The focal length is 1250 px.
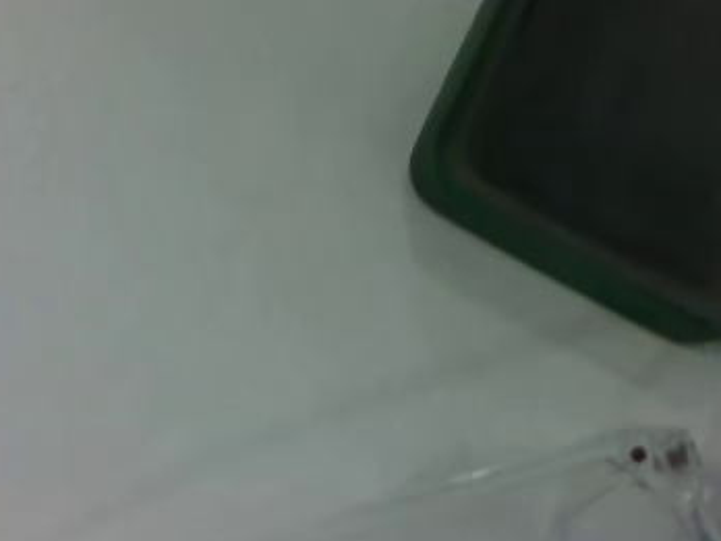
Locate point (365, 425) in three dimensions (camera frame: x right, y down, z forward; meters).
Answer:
(0.001, 0.026, 0.207)

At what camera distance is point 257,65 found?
8.46 inches

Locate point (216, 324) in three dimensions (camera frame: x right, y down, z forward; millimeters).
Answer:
(-23, 9, 205)

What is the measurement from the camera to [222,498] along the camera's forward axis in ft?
0.656

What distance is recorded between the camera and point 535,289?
0.715ft

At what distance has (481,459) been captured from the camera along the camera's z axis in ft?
0.689

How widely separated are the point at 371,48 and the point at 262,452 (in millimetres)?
73

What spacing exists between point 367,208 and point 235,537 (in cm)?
5.9

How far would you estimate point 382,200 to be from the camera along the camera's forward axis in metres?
0.215

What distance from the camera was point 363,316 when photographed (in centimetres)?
21.1

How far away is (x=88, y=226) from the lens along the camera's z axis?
0.665ft

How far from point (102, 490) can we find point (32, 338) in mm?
26

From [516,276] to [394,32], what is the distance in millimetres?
48

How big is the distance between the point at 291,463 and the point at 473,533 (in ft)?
0.106

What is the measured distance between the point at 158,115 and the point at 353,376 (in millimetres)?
54

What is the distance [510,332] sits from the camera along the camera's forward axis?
216 mm

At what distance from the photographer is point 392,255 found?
0.214 m

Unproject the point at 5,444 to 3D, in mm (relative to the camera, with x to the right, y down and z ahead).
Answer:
(-54, 27, 194)
